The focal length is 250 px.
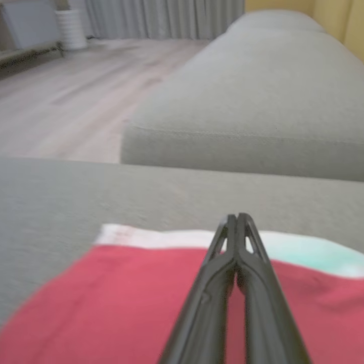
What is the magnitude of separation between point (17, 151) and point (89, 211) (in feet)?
3.77

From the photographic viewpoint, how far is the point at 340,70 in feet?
1.83

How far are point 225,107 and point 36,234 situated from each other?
340 mm

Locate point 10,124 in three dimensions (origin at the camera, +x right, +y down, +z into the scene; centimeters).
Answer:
(-84.2, -28.2, 144.4)

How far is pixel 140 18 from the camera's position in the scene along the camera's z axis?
10.628 feet

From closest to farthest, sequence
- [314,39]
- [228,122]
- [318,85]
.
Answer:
[228,122] < [318,85] < [314,39]

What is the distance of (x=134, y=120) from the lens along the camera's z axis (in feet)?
1.57

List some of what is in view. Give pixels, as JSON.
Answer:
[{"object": "folded garment", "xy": [112, 303]}]

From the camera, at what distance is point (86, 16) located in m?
3.38

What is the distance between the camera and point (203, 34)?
3122 mm

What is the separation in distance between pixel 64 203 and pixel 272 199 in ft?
0.57

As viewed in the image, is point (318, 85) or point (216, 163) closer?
point (216, 163)

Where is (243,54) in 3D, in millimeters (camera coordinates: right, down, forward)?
(168, -349, 690)

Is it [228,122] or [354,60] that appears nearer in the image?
[228,122]

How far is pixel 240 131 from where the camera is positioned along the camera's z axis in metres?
0.40

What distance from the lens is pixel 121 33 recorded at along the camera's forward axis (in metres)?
3.41

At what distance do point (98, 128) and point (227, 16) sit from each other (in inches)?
98.15

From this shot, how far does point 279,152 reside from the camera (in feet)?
1.25
